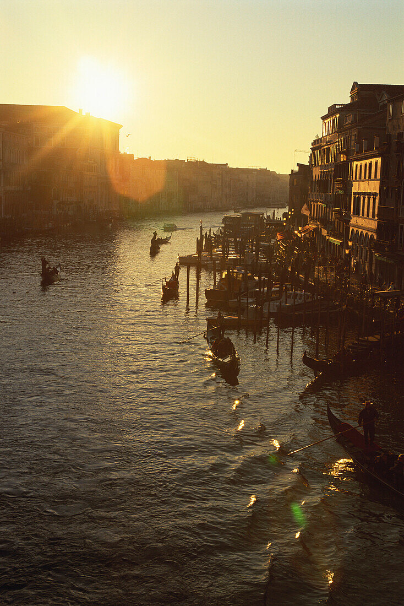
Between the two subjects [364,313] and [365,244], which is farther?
[365,244]

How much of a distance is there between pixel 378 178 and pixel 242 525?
32266 millimetres

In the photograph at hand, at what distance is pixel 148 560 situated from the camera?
50.8 ft

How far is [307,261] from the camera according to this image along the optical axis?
52500mm

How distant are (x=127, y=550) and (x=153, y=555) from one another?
0.64 metres

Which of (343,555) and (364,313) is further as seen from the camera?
(364,313)

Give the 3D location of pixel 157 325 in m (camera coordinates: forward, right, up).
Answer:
(39.28, -2.60, -1.33)

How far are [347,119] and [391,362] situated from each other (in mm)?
33320

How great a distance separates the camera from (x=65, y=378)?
28.3 metres

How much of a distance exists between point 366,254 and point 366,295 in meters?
13.6

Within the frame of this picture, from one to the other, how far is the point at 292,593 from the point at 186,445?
786 cm

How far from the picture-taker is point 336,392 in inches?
1053

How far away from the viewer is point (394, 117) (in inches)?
1622

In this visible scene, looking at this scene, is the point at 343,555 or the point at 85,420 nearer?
the point at 343,555

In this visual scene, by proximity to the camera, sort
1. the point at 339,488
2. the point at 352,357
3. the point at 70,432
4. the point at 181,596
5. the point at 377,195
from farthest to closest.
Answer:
the point at 377,195, the point at 352,357, the point at 70,432, the point at 339,488, the point at 181,596

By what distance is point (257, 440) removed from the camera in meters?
22.1

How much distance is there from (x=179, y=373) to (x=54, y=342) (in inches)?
321

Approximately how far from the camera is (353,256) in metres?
51.3

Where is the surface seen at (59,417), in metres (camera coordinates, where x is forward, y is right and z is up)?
(23.77, -5.01, -4.01)

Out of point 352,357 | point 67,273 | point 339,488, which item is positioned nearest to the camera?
point 339,488

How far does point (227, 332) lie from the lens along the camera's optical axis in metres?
37.8

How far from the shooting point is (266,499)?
18.3 metres

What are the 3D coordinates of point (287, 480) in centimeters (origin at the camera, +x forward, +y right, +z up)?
(1925, 243, -505)
